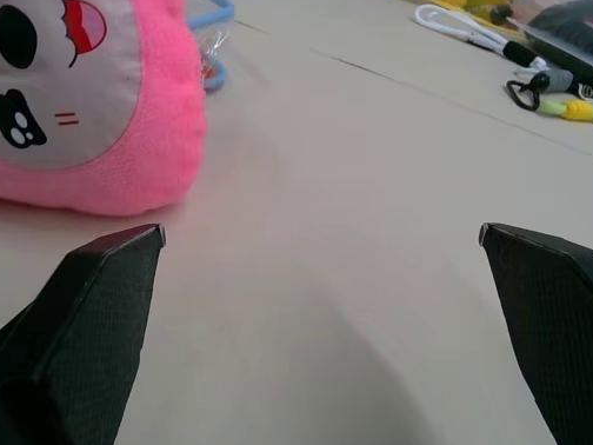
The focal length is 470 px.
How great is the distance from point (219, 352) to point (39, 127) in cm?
7.9

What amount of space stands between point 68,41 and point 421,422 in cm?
13.4

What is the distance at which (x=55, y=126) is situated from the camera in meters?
0.125

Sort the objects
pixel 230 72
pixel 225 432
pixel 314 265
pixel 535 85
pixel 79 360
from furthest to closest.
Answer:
pixel 535 85 > pixel 230 72 > pixel 314 265 > pixel 225 432 > pixel 79 360

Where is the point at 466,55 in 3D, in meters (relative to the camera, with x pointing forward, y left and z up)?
(0.446, -0.164, 0.161)

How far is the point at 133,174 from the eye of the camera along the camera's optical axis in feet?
0.450

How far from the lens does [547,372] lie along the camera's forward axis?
78mm

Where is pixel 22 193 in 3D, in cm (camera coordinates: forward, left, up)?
(13.9, 8.4, 0.9)

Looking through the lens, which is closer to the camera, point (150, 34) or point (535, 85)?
point (150, 34)

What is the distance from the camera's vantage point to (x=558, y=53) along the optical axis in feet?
1.544

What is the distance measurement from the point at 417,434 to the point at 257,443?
0.133ft

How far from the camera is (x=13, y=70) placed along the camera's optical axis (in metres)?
0.118

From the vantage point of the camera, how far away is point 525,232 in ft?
0.309

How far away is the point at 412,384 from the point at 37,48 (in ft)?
0.439

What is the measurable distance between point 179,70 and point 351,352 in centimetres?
9.6

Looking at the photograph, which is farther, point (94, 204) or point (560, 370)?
point (94, 204)

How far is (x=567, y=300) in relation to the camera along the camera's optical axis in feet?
0.241

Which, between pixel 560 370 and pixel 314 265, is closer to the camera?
pixel 560 370

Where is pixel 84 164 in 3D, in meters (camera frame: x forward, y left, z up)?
(0.132, 0.062, 0.017)

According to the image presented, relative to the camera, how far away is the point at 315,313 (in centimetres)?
14.5

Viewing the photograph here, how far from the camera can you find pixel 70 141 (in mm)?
128

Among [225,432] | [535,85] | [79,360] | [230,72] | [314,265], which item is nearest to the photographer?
[79,360]
